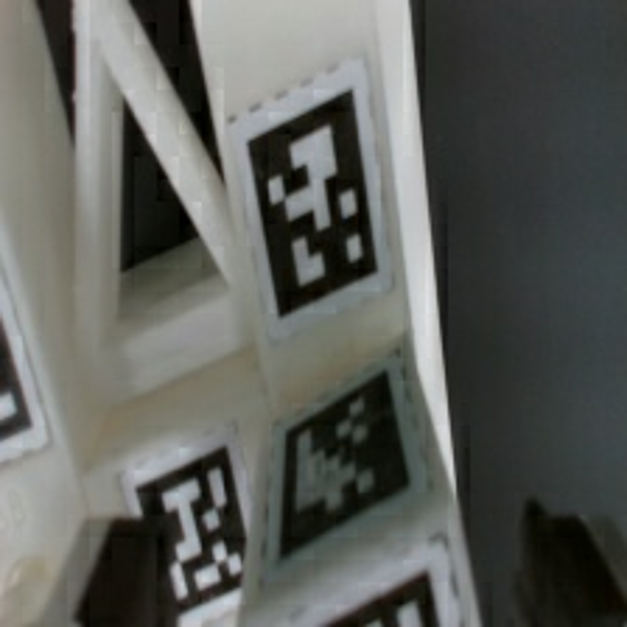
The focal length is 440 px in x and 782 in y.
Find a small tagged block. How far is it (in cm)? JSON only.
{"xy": [309, 163], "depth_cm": 8.4}
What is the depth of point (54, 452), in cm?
9.2
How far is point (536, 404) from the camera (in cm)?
20.7
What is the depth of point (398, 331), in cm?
9.1
